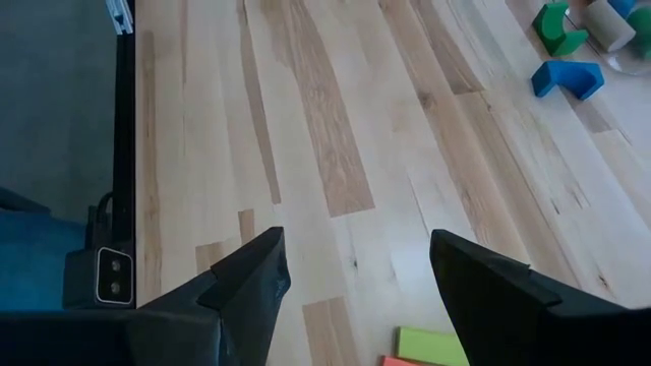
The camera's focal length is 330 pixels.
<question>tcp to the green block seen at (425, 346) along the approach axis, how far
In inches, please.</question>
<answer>4.3 in</answer>
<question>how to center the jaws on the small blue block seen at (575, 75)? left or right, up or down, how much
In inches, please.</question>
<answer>10.7 in to the right / 1.6 in up</answer>
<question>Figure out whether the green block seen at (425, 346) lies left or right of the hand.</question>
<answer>Right</answer>
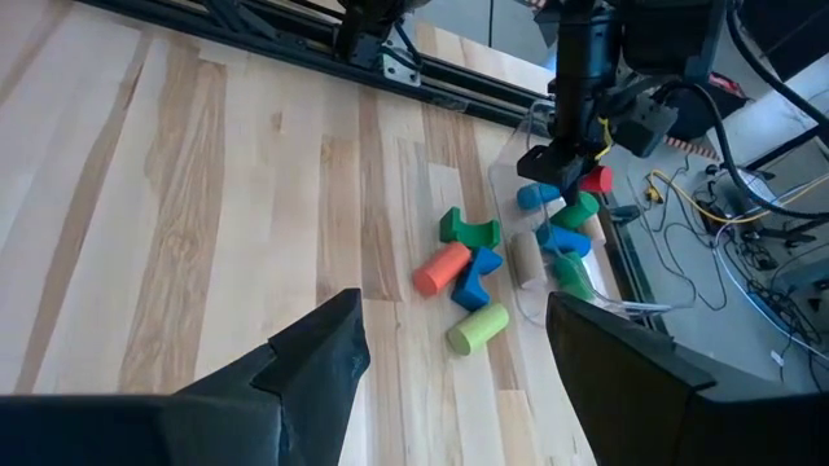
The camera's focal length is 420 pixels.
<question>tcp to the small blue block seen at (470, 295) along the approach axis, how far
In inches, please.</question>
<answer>10.9 in</answer>
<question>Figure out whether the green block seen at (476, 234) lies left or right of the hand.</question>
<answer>Right</answer>
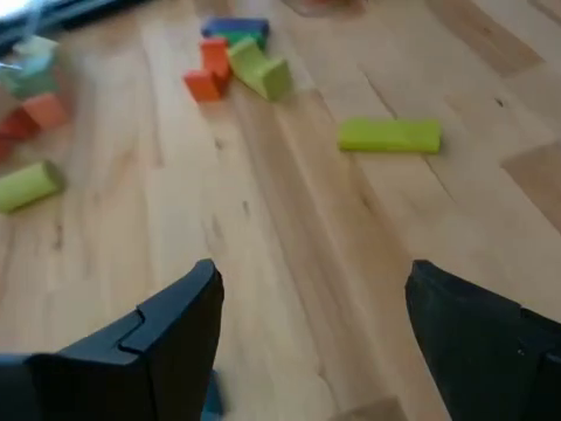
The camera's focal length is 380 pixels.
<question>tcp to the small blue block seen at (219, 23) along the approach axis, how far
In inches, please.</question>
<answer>14.2 in</answer>
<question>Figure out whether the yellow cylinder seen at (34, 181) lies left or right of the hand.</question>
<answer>Left</answer>
